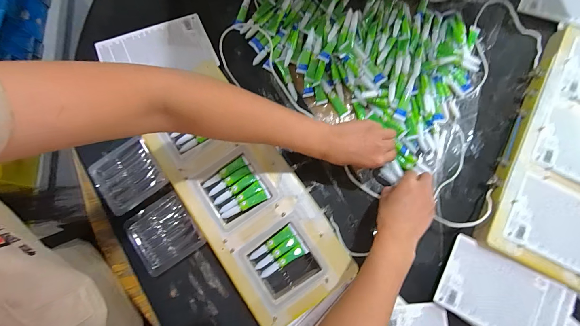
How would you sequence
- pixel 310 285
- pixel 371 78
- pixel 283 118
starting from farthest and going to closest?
pixel 371 78
pixel 310 285
pixel 283 118

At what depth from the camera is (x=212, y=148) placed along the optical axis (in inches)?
17.90

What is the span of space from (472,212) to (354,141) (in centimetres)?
25.8

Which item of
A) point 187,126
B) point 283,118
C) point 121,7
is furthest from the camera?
point 121,7

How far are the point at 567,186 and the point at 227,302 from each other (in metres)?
0.573

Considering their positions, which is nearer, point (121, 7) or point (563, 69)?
point (563, 69)

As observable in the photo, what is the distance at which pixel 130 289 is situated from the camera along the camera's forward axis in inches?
18.17

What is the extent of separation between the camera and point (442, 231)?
0.465 metres

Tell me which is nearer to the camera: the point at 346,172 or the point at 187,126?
the point at 187,126

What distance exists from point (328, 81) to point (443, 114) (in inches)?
8.00

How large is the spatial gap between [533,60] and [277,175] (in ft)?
1.711

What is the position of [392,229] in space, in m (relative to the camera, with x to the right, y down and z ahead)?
(0.137, 0.089, 0.369)

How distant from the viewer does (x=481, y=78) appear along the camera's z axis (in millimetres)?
509

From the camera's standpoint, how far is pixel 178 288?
45.3 centimetres

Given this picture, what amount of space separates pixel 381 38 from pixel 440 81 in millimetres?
131

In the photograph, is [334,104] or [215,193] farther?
[334,104]

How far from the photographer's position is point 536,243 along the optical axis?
1.388 ft

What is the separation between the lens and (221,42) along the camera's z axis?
520 millimetres

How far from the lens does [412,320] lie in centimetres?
43.7

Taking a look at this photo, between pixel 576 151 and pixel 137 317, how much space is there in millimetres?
766

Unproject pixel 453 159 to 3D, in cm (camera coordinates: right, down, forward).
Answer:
(28.7, -0.6, 48.6)

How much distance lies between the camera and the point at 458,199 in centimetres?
47.7

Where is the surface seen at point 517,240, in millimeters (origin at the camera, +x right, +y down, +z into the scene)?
(351, 120, 428)
